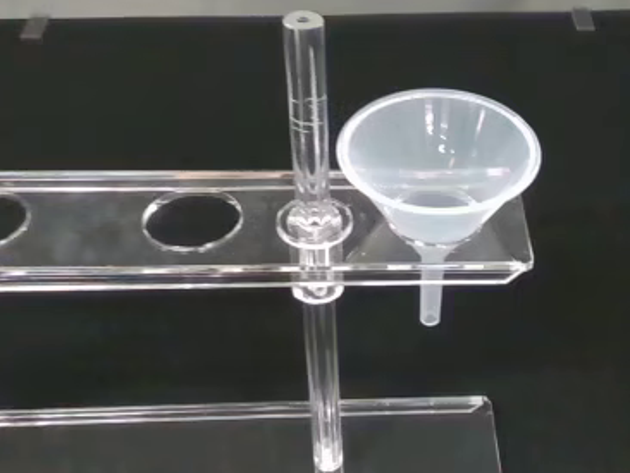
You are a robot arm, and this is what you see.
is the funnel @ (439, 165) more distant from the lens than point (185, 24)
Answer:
nope
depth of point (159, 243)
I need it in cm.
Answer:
~49.2 cm
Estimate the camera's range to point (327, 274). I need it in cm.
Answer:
~46.8 cm
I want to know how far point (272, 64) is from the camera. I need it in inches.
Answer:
~38.3 in
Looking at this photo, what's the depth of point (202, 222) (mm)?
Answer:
~505 mm
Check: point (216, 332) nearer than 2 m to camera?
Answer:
yep
